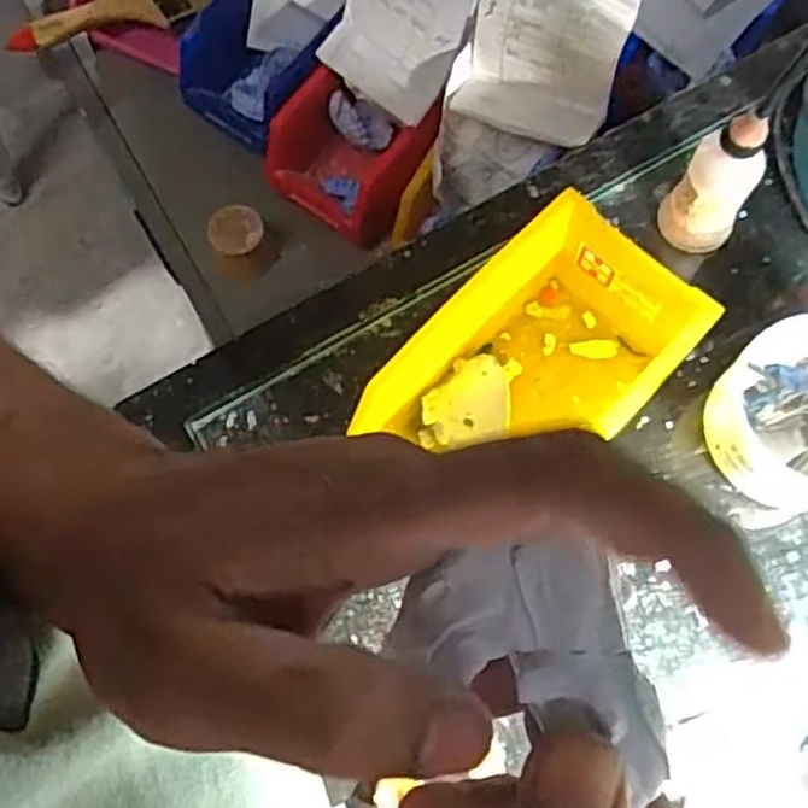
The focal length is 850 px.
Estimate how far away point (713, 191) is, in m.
0.46
